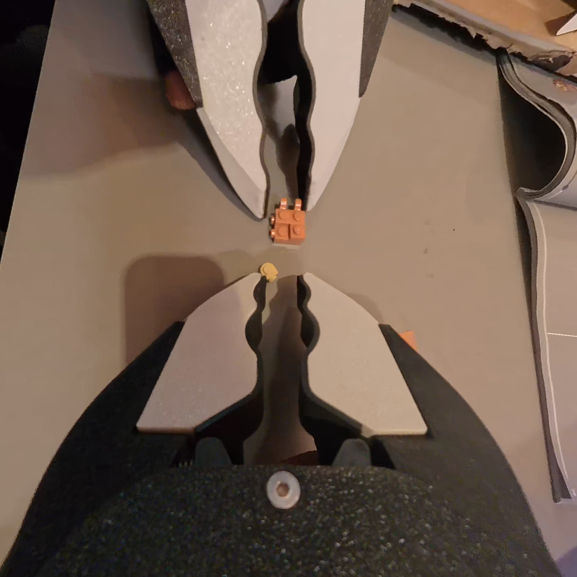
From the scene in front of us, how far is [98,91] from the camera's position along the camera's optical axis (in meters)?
0.15

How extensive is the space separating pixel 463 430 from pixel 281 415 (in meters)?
0.09

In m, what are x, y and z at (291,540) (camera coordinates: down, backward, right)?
(0.040, -0.042, 0.000)

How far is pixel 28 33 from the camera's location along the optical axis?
0.16 metres

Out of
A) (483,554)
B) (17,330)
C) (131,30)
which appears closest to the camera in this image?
(483,554)

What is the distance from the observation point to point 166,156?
0.510 ft

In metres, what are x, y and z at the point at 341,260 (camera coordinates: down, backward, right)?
(-0.016, -0.164, 0.030)

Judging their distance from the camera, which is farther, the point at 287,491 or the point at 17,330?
the point at 17,330

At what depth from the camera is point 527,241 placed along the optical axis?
19.9cm

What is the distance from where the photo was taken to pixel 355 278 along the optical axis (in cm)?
16.4

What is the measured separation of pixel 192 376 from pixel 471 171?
22.6 cm

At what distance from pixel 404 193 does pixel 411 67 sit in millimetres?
104

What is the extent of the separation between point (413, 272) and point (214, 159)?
0.442ft

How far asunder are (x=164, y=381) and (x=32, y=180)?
13.8 centimetres

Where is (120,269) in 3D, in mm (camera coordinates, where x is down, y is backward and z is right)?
(-9, -137, -83)

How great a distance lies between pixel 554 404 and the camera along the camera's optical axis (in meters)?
0.17

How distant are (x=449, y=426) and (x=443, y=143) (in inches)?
8.02

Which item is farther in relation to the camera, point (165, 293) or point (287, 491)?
point (165, 293)

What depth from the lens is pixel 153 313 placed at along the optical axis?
0.14 meters

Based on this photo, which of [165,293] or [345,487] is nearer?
[345,487]

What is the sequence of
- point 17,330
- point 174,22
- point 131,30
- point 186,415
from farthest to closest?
1. point 131,30
2. point 17,330
3. point 174,22
4. point 186,415

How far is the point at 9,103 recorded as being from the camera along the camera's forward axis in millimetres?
144

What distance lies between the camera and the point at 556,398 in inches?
6.74
